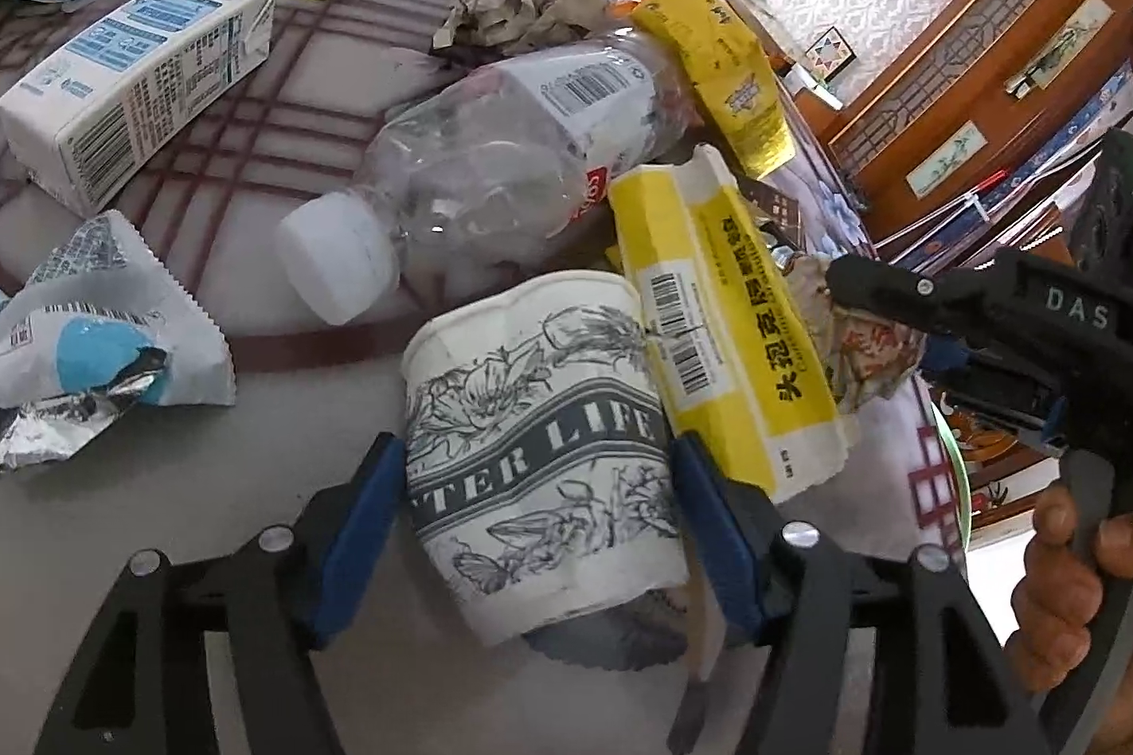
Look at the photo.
(1) For a 80 millimetres opening, is the paper cup near (544, 451) narrow enough?
(A) No (B) Yes
Solution: B
(2) How far away does the paper cup near (544, 451) sit from the point where this was shot?
(A) 63 millimetres (B) 103 millimetres (C) 39 millimetres (D) 166 millimetres
Solution: B
